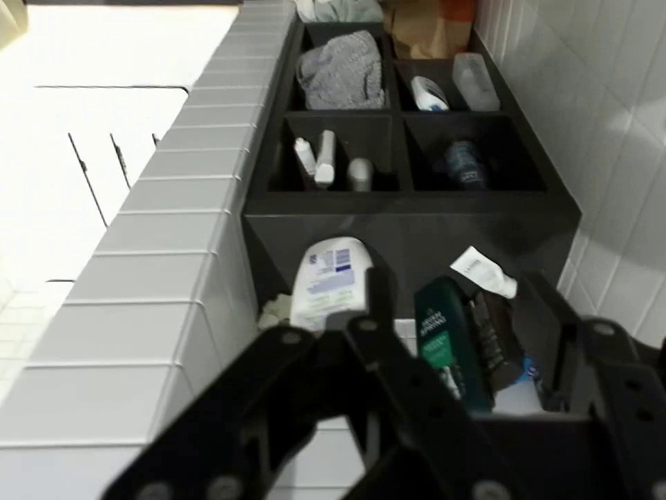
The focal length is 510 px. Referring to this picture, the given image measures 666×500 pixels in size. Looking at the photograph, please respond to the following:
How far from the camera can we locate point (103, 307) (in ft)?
1.697

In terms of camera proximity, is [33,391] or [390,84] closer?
[33,391]

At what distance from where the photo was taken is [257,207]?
2.258ft

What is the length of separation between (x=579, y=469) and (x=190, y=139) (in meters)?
0.777

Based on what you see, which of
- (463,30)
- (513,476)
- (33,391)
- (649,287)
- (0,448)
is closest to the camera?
(513,476)

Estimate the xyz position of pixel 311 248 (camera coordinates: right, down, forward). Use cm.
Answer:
(-2.8, -0.2, 69.9)

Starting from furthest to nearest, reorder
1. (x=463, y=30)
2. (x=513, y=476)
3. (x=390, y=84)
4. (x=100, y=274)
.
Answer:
(x=463, y=30), (x=390, y=84), (x=100, y=274), (x=513, y=476)

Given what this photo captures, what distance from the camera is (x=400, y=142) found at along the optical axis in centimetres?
82.2

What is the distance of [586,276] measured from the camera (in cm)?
63.7

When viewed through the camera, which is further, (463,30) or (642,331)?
(463,30)

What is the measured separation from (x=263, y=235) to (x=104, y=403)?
32.3cm

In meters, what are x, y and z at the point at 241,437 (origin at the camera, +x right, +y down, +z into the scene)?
(-0.016, 0.032, 0.089)

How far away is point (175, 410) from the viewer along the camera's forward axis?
43.5 cm

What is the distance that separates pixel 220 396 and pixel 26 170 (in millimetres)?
1759

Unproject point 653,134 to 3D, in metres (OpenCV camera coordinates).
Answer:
(0.319, -0.115, 0.487)

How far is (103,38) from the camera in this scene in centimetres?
150.9

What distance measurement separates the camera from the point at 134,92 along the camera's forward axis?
106.8cm

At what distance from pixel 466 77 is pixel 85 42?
1131 mm

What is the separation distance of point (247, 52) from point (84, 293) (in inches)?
28.33

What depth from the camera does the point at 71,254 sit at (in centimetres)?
139.6

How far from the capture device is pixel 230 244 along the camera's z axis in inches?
25.06

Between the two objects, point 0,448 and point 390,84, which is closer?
point 0,448

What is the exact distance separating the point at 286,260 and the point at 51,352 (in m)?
0.325
